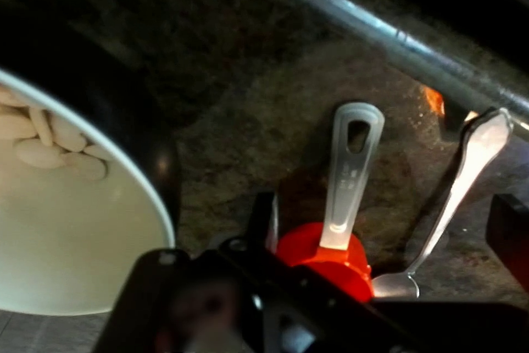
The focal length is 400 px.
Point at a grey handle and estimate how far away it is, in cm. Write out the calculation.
Pixel: (349, 172)
Opposite edges: (343, 249), (361, 103)
Apparent span = sqrt((361 - 343)^2 + (249 - 103)^2) = 147 px
Actual span ≈ 6.6 cm
Depth = focal length * actual span / apparent span = 400 * 6.6 / 147 = 18.0 cm
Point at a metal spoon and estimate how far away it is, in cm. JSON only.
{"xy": [485, 138], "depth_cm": 17.0}
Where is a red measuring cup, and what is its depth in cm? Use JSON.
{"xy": [322, 246], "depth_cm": 18.3}
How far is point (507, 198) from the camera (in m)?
0.150
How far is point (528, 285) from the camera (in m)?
0.132
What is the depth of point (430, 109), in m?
0.165
